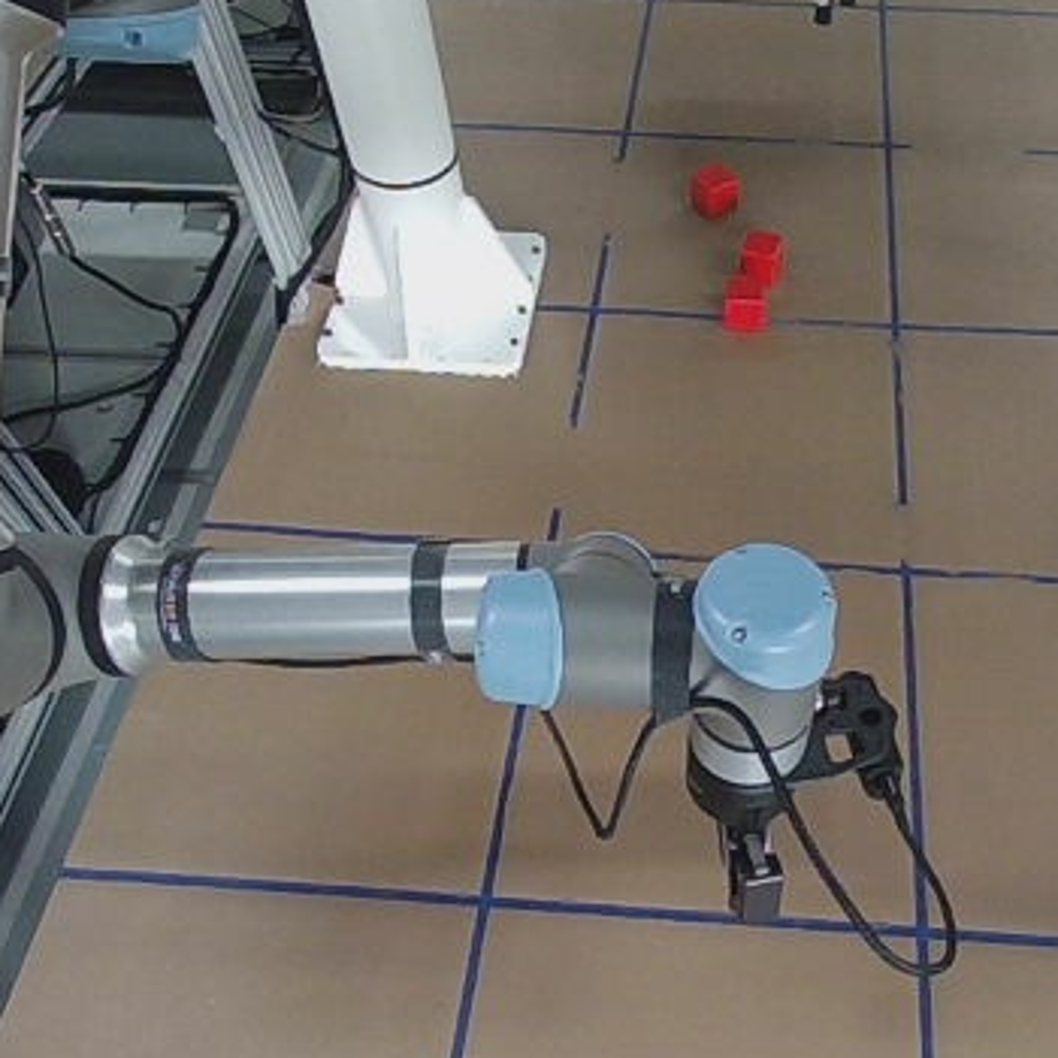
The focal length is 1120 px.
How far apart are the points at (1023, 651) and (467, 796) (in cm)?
59.3
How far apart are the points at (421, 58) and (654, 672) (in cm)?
87.5
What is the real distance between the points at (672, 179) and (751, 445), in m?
0.534
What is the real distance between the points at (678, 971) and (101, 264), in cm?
238.6
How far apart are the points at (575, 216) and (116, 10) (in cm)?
99.0
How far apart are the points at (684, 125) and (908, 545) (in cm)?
84.8
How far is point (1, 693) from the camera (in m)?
0.645
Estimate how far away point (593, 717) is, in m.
1.131
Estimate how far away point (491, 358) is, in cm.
140.9
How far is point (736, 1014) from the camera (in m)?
0.967
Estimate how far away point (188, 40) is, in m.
0.686
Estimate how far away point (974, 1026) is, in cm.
95.8
